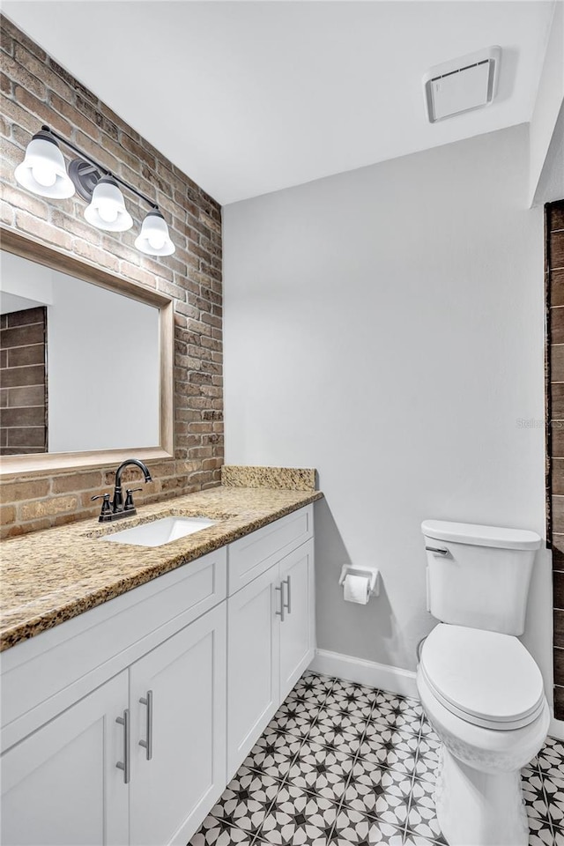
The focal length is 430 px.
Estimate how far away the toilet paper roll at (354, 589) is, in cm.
201.4
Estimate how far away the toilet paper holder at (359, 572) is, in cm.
208.8
